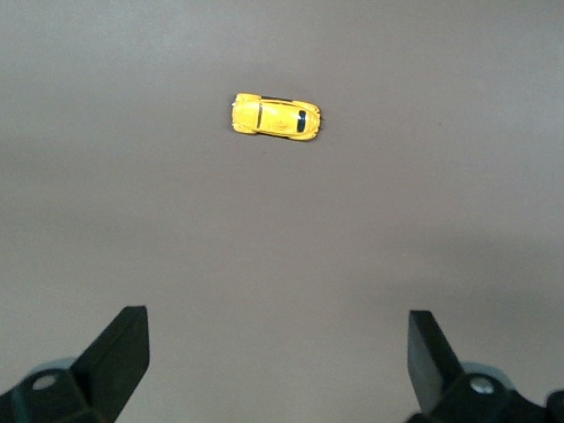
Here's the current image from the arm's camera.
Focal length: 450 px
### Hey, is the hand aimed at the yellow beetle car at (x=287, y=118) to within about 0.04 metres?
no

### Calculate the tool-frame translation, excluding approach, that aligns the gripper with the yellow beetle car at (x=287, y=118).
left: 1.4 centimetres, up: 6.3 centimetres

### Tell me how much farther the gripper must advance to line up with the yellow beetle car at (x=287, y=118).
approx. 36.8 centimetres

